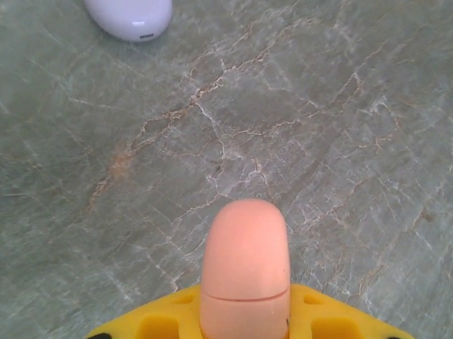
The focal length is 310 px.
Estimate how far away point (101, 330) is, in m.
0.06
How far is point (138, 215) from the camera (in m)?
0.17
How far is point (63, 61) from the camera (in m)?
0.17
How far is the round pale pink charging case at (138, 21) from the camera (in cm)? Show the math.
Actual span ≈ 4.2 cm
Edges: (95, 21), (170, 21)
Span in pixels = 170 − 95 = 75 px
Depth = focal length × actual span ÷ span in pixels = 310 × 4.2 ÷ 75 = 17.4 cm
